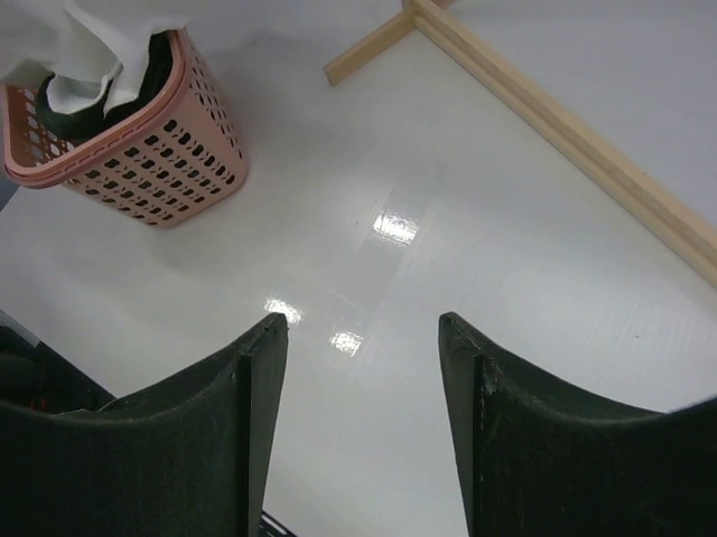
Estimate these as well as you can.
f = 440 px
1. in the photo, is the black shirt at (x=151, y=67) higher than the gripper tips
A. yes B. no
A.
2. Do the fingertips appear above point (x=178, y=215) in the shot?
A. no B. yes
A.
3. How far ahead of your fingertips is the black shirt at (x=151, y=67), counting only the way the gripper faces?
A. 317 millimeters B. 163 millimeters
A.
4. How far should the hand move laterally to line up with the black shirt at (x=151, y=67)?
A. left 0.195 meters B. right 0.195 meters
A.
